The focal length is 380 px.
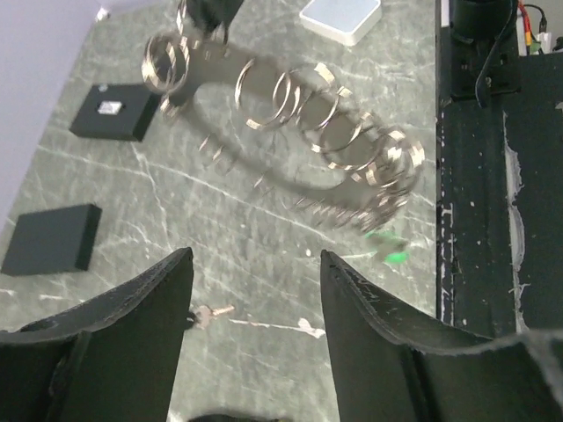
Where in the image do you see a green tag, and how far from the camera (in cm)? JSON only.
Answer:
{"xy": [388, 251], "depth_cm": 39.9}

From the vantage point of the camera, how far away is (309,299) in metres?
0.410

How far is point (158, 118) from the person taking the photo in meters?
0.617

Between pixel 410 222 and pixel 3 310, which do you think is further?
pixel 3 310

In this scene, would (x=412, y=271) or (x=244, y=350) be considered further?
(x=244, y=350)

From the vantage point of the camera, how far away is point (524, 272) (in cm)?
34.6

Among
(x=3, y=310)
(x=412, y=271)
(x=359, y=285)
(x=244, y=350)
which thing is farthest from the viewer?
(x=3, y=310)

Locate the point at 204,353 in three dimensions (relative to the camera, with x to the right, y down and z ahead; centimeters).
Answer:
(-8.7, 16.2, 42.7)

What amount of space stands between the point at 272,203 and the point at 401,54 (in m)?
0.257

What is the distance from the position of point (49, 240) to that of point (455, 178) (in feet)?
1.841

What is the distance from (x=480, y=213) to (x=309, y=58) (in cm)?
32.1

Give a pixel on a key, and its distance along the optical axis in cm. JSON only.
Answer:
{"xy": [203, 315], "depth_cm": 44.4}

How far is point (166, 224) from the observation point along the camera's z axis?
0.522 metres

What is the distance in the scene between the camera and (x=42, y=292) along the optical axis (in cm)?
55.5

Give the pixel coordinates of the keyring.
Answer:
(286,109)

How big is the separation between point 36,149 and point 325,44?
1.868 feet

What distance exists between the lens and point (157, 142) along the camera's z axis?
1.952 feet

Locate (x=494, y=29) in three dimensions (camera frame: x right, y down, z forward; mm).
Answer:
(239, -204, 430)

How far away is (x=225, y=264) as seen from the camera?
1.521 ft

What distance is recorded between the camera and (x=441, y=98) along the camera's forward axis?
0.448 metres
